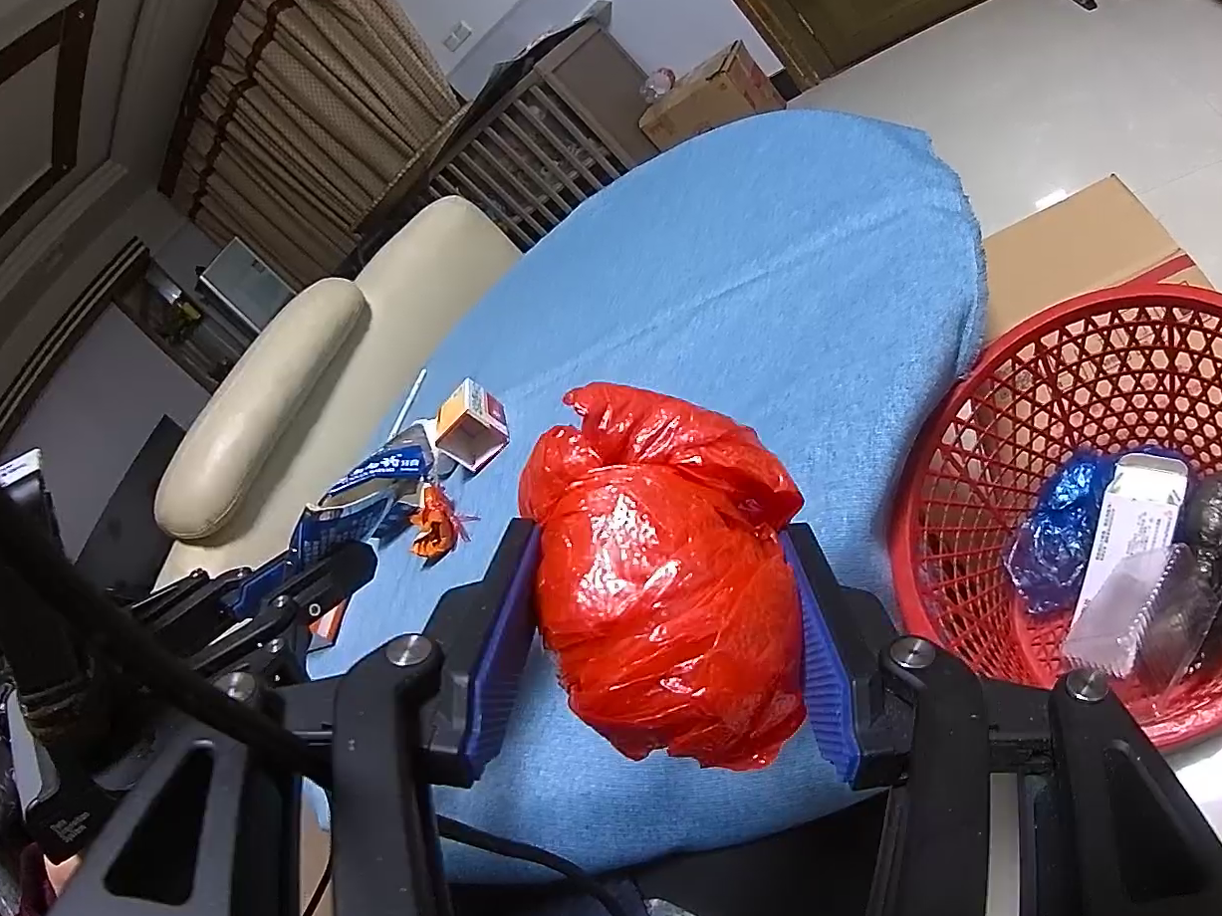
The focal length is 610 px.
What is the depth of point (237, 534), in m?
0.725
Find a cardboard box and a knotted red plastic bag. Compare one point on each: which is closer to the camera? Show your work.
Cardboard box: pixel (728, 90), depth ~ 213.3 cm
Knotted red plastic bag: pixel (667, 592), depth ~ 9.2 cm
Compare the depths: 9.2 < 213.3
Answer: knotted red plastic bag
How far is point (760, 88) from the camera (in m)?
2.322
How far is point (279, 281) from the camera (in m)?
4.004
